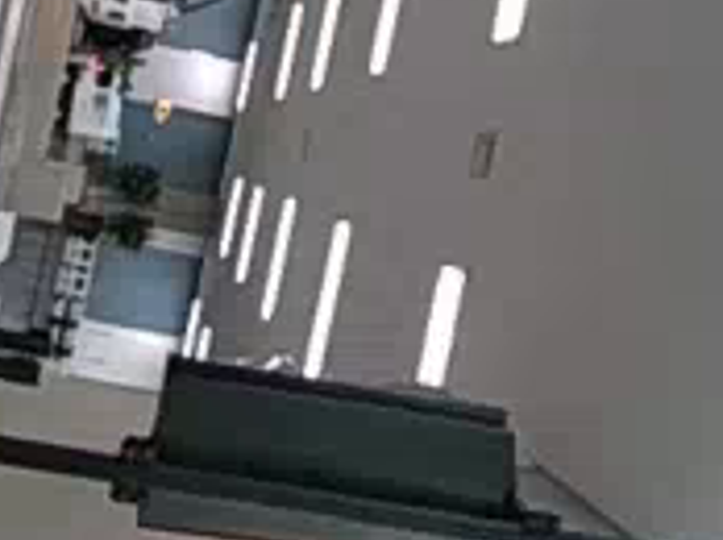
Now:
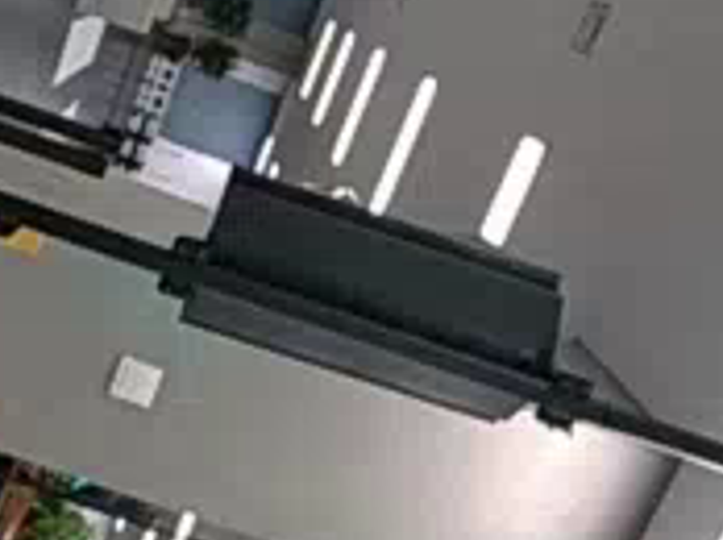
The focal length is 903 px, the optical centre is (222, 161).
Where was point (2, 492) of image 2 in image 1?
out of view
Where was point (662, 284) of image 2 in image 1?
[602, 393]
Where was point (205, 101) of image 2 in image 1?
[127, 274]
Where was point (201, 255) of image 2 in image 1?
[148, 455]
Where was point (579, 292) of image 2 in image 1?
[526, 418]
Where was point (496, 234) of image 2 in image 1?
[435, 372]
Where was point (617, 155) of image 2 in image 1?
[532, 272]
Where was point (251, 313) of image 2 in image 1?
[209, 506]
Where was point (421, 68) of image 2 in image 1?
[333, 213]
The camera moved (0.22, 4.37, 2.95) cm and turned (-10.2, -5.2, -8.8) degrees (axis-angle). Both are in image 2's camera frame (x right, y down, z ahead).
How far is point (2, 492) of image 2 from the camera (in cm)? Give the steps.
In image 1: out of view, so can't triangulate
Depth ≈ 872.6 cm
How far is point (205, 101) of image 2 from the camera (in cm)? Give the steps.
In image 1: (127, 274)
Lens distortion: small
Without the rotation = (127, 274) rotated by (10.2, 5.2, 8.8) degrees = (206, 104)
Shift in y = 104 - 101 = 3 px, too small to triangulate
Depth ≈ 1127.7 cm
